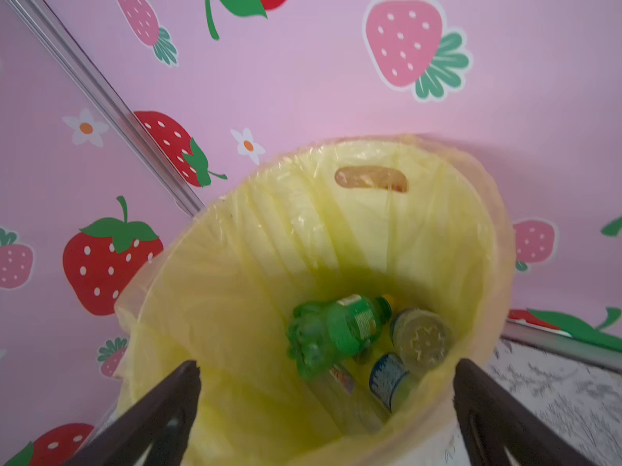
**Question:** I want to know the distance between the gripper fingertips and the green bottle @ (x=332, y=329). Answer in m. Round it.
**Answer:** 0.24

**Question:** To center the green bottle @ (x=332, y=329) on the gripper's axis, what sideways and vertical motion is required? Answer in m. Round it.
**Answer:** right by 0.01 and down by 0.17

